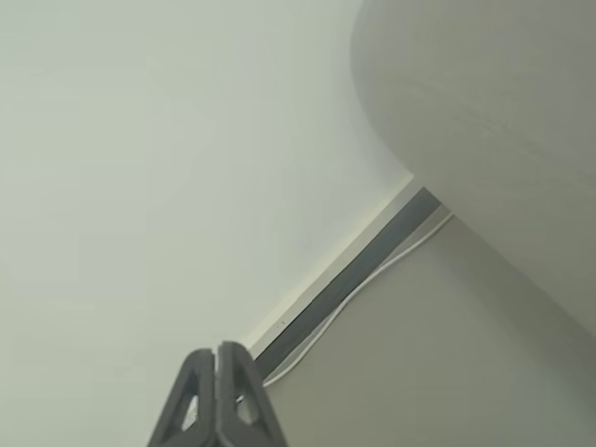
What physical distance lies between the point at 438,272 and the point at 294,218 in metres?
0.213

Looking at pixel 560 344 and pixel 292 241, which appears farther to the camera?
pixel 292 241

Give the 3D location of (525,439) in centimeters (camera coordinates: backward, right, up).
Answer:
(-53.2, 23.2, -22.0)

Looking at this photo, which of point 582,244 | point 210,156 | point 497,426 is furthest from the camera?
point 210,156

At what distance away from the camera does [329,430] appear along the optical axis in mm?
719

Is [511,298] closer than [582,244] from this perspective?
No

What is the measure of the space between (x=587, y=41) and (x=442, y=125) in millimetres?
94

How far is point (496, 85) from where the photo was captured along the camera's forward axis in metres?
0.292

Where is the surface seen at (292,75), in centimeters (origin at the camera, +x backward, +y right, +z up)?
(-67.2, -1.1, 17.9)

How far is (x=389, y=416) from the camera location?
66.4cm

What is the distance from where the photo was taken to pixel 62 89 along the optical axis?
588 millimetres

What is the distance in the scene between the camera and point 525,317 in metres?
0.619

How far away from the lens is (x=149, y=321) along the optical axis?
0.759 m

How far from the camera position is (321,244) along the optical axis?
797mm

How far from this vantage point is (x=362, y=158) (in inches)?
29.70

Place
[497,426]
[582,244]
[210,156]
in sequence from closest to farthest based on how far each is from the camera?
[582,244], [497,426], [210,156]

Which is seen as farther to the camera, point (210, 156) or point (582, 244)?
point (210, 156)

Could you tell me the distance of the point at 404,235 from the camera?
0.820 metres

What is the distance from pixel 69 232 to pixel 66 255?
35 mm

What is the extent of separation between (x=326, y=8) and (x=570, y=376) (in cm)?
48.2

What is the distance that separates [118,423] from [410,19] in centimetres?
76.8

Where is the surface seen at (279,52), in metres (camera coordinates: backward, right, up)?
(-0.653, -0.027, 0.201)

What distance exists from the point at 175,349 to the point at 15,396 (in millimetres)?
278
